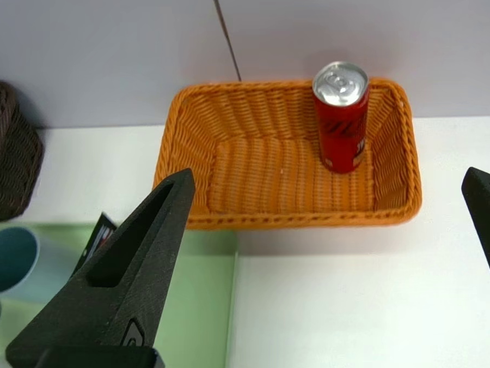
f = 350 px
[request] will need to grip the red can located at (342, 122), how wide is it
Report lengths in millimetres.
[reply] 52
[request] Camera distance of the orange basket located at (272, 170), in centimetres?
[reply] 48.8
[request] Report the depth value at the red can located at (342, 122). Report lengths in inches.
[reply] 14.2
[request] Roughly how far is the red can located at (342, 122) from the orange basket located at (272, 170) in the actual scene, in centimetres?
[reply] 15.5
